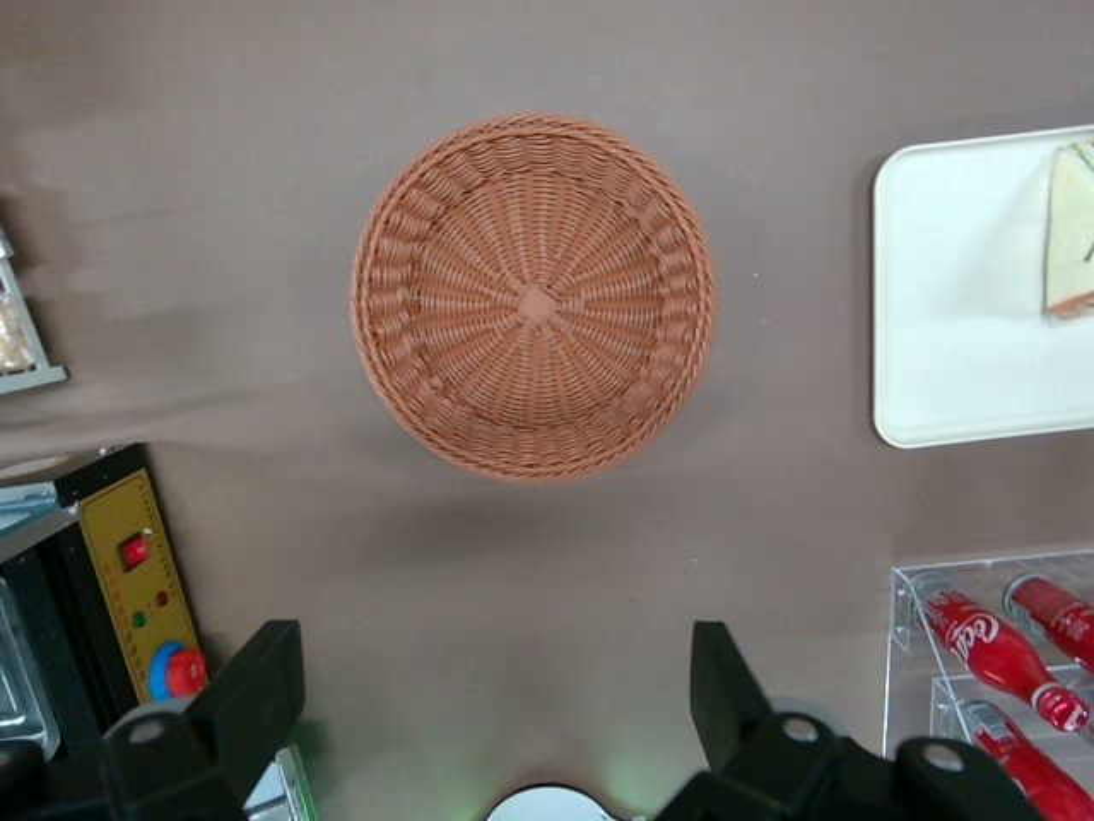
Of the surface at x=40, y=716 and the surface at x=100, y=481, the surface at x=40, y=716 is higher.
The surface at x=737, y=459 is 0.0 cm above the work surface.
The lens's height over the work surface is 59.7 cm.
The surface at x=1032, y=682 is 14.3 cm above the work surface.
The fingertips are 44.9 cm off the work surface.
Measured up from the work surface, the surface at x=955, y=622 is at 8.0 cm.
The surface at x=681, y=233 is 4.6 cm above the work surface.
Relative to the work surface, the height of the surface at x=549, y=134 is 4.8 cm.
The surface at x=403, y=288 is 1.6 cm above the work surface.
